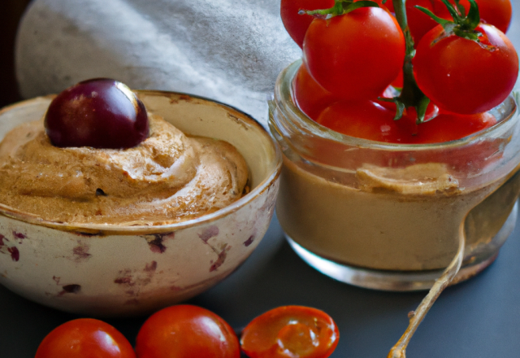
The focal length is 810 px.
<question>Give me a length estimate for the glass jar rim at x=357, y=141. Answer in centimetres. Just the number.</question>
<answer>7.1</answer>
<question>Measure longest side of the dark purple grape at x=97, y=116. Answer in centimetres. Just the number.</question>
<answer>3.0</answer>
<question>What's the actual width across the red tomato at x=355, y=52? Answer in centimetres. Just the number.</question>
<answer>2.8</answer>
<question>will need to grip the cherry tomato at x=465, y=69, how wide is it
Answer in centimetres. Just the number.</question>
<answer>2.8</answer>
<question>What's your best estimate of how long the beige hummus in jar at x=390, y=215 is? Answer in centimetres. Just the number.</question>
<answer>6.7</answer>
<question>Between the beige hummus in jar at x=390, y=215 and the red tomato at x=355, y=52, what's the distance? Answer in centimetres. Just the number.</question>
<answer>4.7</answer>
